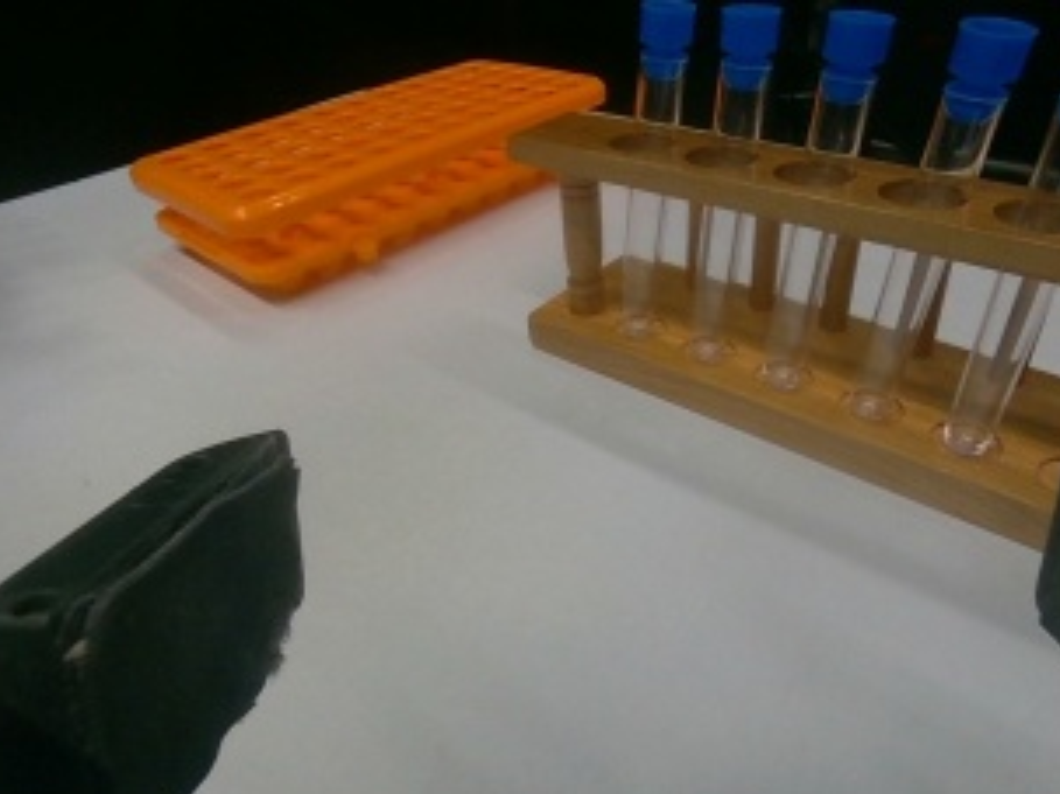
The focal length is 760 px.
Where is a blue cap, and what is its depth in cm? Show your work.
Pixel: (855, 43)
Edge pixels: (822, 49), (884, 62)
Size in pixels = √((884 − 822)² + (62 − 49)²) = 63 px
True size ≈ 1.6 cm
Depth = focal length × true size ÷ size in pixels = 760 × 1.6 ÷ 63 = 19.3 cm
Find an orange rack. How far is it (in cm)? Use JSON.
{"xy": [327, 183], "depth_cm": 34.7}
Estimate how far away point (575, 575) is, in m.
0.215
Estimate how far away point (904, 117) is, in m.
1.855
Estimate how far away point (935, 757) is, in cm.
16.6
